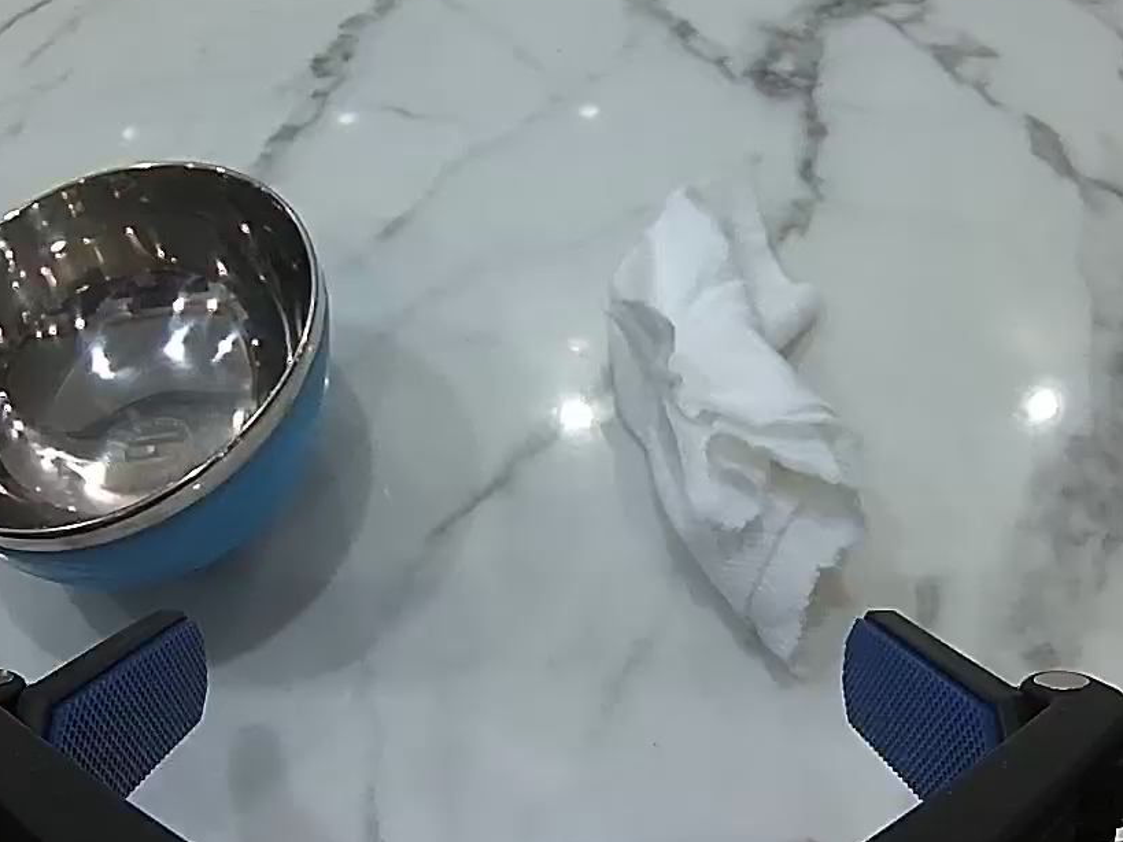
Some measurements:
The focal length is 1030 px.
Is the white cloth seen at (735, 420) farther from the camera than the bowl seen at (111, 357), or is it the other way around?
The bowl is the more distant one.
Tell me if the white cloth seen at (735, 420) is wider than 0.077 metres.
no
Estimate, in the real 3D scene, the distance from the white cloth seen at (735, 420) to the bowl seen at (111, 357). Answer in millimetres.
Close to 185 millimetres.
